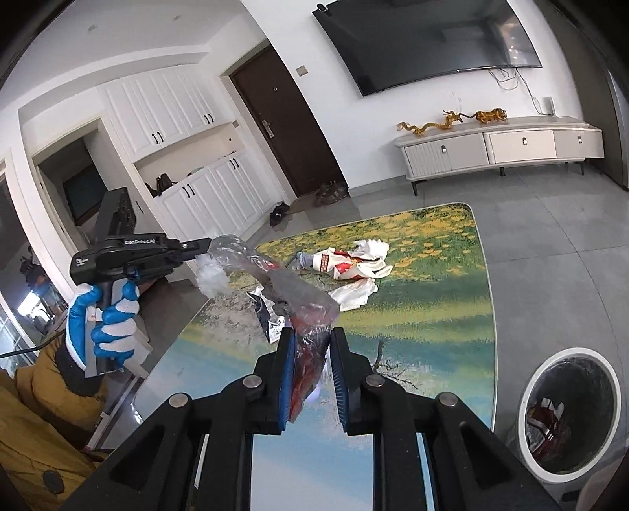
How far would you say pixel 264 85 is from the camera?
218.2cm

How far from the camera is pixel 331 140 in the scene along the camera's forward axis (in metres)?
1.863

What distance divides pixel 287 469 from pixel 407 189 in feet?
6.387

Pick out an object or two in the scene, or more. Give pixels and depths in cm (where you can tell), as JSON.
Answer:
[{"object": "bin", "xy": [566, 413]}, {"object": "tabletop", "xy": [452, 315], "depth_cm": 23.6}]

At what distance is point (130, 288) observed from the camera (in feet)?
0.721

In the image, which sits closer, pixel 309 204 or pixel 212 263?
pixel 212 263

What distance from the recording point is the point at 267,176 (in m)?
2.804

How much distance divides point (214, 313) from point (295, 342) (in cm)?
45.6

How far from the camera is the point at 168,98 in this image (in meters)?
1.678

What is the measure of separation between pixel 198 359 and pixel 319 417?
0.282m

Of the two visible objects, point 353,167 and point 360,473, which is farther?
point 353,167

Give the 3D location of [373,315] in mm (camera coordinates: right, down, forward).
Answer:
(80, 53, 298)

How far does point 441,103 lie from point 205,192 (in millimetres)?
2230

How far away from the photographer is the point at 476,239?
305 millimetres

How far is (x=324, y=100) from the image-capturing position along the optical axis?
162.2cm

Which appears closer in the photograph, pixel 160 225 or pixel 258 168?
pixel 160 225

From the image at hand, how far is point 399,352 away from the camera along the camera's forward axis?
0.237 meters

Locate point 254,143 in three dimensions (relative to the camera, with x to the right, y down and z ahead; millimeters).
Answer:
(-690, -1596, 2603)
